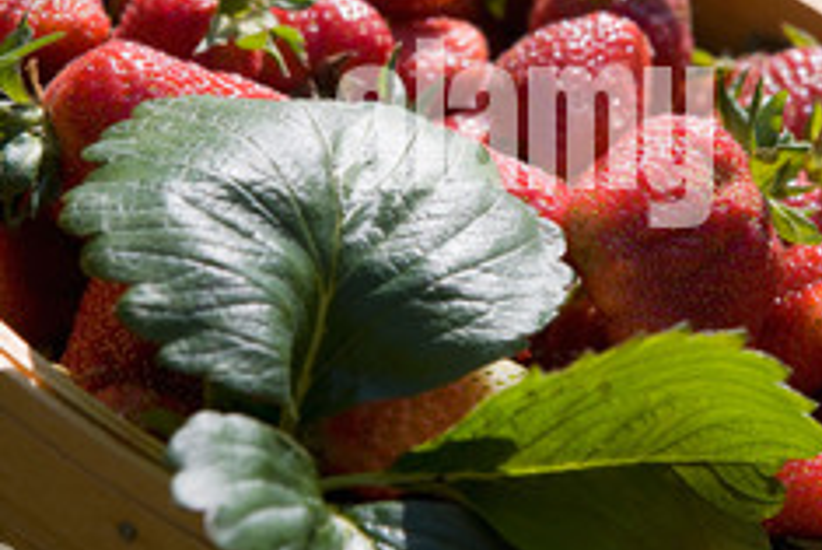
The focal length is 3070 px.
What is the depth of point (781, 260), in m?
0.57
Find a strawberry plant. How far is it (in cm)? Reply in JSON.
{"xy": [456, 513], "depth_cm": 48.0}
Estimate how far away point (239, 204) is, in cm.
48.8
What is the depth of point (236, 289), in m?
0.48
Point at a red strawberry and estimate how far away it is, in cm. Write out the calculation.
Pixel: (120, 92)
Endpoints: (47, 117), (250, 78)
Apparent size = sqrt((250 - 47)**2 + (117 - 78)**2) = 207 px
Physical size ~ 3.6 cm
Distance = focal length * physical size / apparent size = 3070 * 3.6 / 207 = 53.4 cm
